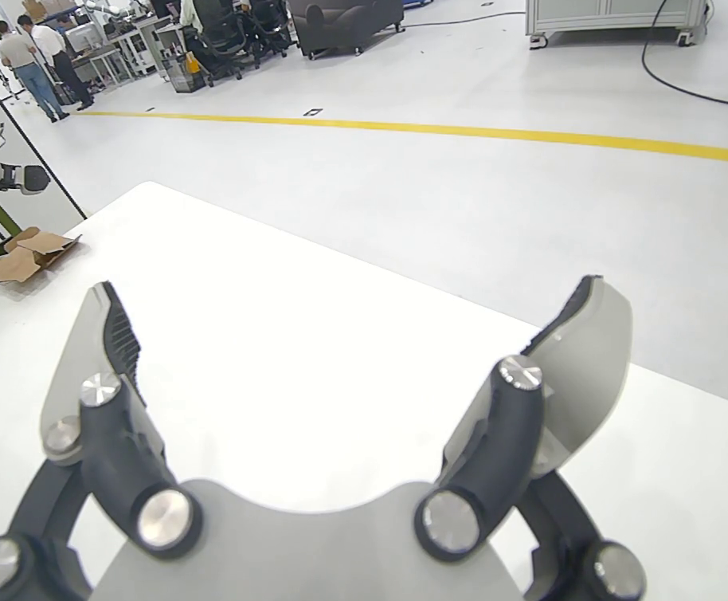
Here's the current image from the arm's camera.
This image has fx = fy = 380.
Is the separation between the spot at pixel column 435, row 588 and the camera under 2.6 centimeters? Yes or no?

No

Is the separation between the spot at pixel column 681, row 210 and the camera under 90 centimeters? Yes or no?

No

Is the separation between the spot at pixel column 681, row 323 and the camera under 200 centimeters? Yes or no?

Yes

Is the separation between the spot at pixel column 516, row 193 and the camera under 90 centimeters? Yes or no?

No

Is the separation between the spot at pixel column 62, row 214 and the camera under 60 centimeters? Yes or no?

No

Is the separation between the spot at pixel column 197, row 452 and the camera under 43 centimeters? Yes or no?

Yes

